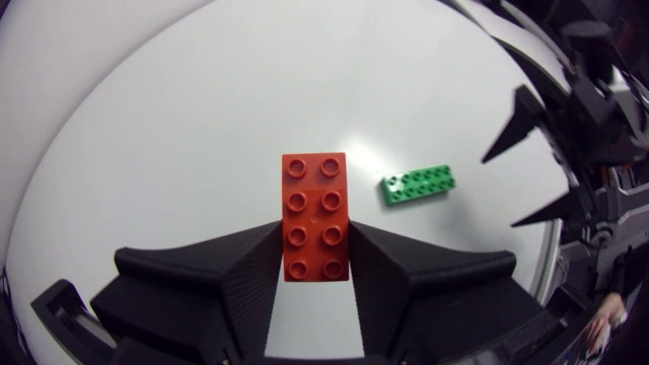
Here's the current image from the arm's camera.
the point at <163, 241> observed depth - 21.0 cm
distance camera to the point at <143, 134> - 26.3 cm
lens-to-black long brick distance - no black long brick in view
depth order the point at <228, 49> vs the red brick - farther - the point at <228, 49>
